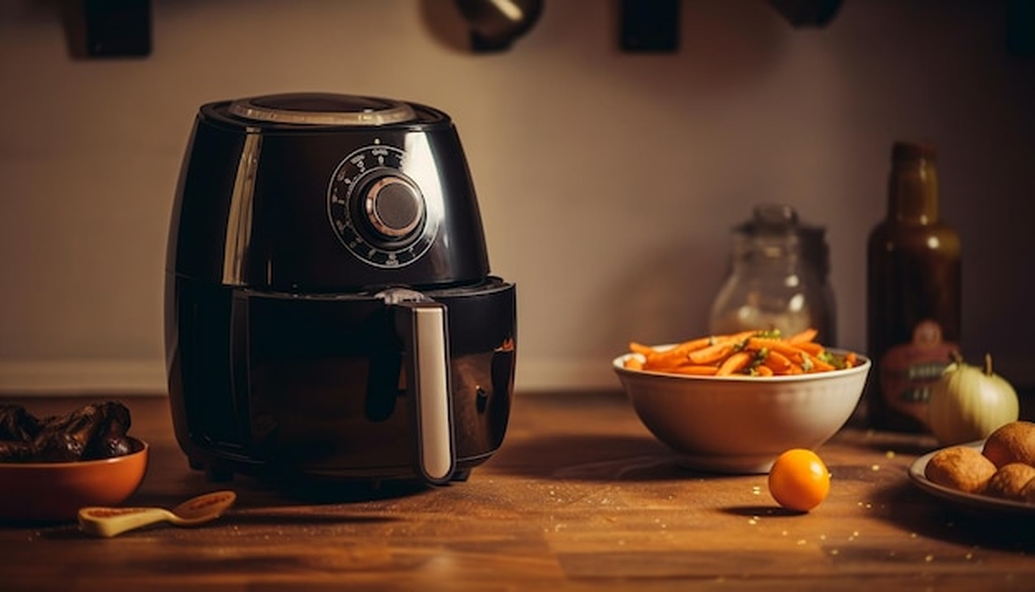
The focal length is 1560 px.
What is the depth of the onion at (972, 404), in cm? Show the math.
Edge pixels: (956, 352), (956, 444)
Real size ≈ 8.5 cm
Apparent size = 444 - 352 = 92 px
Depth = focal length · real size / apparent size = 1560 · 8.5 / 92 = 144.1 cm
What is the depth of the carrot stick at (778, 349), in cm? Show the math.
Edge pixels: (748, 339), (801, 355)
Real size ≈ 4.8 cm
Apparent size = √((801 - 748)² + (355 - 339)²) = 55 px
Depth = focal length · real size / apparent size = 1560 · 4.8 / 55 = 136.1 cm
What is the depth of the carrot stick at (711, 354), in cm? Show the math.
Edge pixels: (689, 360), (735, 345)
Real size ≈ 4.3 cm
Apparent size = √((735 - 689)² + (360 - 345)²) = 48 px
Depth = focal length · real size / apparent size = 1560 · 4.3 / 48 = 139.8 cm
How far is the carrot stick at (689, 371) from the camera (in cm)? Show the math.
Edge pixels: (666, 371), (718, 371)
Real size ≈ 4.5 cm
Apparent size = 718 - 666 = 52 px
Depth = focal length · real size / apparent size = 1560 · 4.5 / 52 = 135.0 cm
